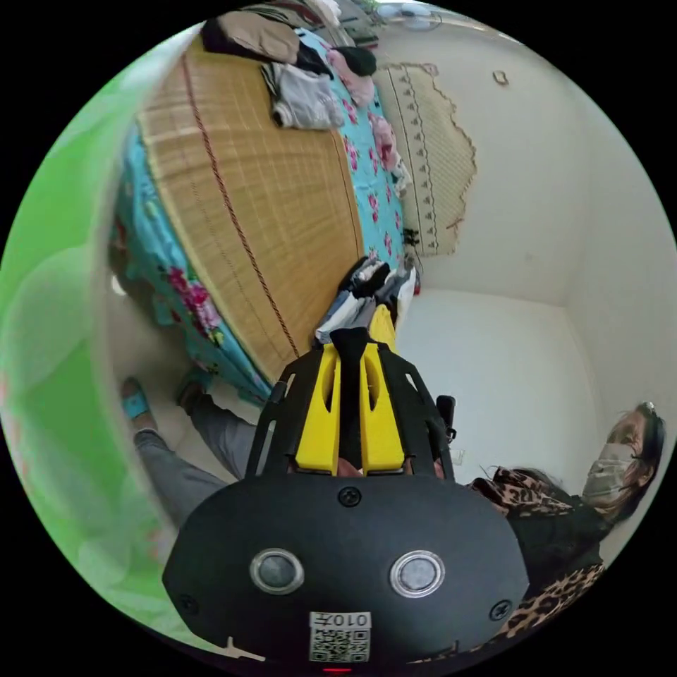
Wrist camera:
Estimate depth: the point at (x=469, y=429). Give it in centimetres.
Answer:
137.5 centimetres
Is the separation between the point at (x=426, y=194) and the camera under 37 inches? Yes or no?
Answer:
no
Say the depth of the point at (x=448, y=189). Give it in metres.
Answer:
1.538 metres
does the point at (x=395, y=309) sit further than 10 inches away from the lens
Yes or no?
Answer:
yes
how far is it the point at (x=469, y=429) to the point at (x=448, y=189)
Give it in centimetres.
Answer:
237.9 centimetres
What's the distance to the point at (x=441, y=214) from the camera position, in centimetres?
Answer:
178.9 centimetres
